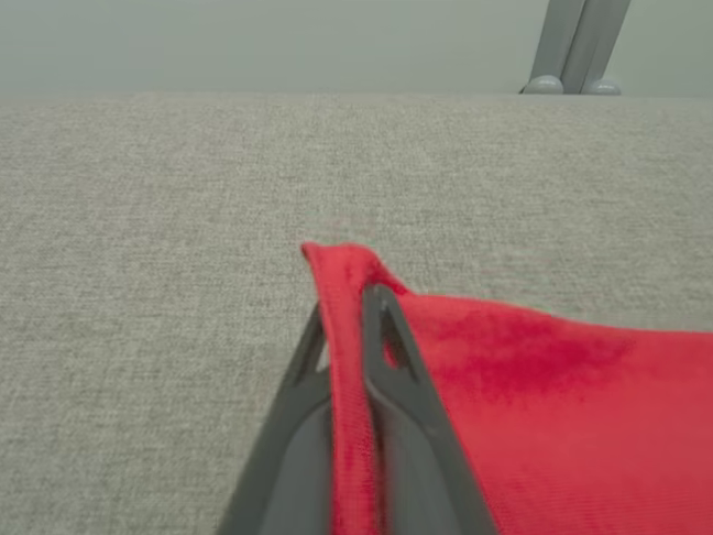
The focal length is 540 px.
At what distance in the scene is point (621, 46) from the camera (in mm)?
511

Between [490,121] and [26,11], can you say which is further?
[26,11]

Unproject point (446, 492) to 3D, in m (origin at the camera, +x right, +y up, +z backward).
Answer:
(0.011, -0.027, -0.065)

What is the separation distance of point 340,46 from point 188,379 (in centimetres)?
43.8

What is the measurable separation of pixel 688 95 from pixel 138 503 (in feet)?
2.063

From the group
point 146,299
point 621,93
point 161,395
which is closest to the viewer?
point 161,395

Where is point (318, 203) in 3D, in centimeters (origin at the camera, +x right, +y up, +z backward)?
(-1.2, 2.1, -17.7)

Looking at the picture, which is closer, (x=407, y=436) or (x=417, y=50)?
(x=407, y=436)

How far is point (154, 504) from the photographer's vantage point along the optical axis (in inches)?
4.20

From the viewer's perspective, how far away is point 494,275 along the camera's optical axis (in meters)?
0.154

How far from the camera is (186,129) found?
0.701 feet

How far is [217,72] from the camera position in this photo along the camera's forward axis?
0.511m

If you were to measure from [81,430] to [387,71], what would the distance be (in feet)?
1.536

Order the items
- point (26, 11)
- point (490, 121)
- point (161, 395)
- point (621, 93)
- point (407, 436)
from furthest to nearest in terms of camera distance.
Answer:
point (621, 93), point (26, 11), point (490, 121), point (161, 395), point (407, 436)

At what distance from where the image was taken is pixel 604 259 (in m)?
0.160

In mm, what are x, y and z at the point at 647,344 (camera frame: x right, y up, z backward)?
(73, -19, -135)

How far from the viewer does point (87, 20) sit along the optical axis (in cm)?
46.9

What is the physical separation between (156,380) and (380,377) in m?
0.070

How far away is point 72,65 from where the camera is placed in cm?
49.9

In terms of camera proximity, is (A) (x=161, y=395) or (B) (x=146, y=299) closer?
(A) (x=161, y=395)

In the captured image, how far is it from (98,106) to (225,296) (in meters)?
0.138

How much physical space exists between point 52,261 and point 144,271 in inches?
1.18

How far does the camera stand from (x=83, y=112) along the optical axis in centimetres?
22.5
